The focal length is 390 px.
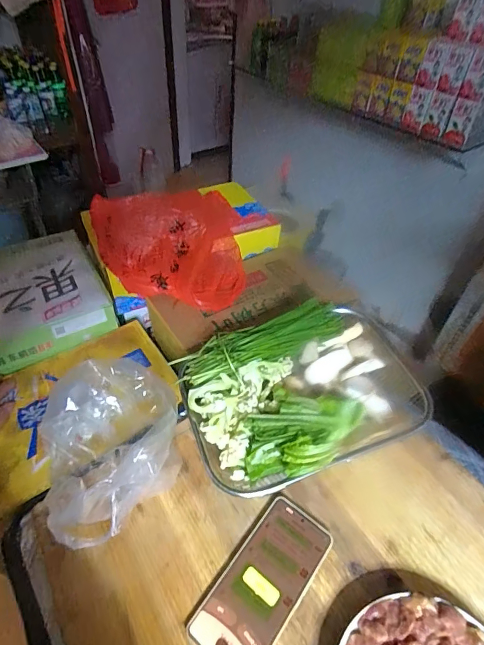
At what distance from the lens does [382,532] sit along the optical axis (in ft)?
1.46

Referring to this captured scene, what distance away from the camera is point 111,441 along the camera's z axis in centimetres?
52.9

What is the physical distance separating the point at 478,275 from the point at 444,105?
529 mm

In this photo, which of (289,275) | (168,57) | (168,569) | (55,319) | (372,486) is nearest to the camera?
(168,569)

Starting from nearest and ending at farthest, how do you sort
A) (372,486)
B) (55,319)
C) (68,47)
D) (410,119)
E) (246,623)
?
(246,623)
(372,486)
(55,319)
(410,119)
(68,47)

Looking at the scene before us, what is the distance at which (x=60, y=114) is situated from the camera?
1848 mm

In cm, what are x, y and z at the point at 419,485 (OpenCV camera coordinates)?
(21.2, 19.4, 46.6)

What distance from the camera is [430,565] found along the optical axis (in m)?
0.42

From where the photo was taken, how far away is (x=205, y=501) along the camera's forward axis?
1.563ft

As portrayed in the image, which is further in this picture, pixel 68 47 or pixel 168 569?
pixel 68 47

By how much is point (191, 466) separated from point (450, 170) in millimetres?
1391

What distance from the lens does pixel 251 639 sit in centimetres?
37.9

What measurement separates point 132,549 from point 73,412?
0.17 metres

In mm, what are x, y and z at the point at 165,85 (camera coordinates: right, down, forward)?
(-428, -1329, 2179)

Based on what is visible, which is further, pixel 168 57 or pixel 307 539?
pixel 168 57

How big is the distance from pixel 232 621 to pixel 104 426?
270 millimetres

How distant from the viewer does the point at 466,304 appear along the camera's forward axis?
1.35m

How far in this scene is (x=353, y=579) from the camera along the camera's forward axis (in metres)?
0.42

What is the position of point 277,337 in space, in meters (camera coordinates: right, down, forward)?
(0.049, 0.021, 0.527)

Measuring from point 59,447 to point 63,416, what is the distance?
1.74 inches

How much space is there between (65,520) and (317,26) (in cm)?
159.8

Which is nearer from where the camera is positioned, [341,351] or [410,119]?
[341,351]

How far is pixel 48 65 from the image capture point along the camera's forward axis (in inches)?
69.81
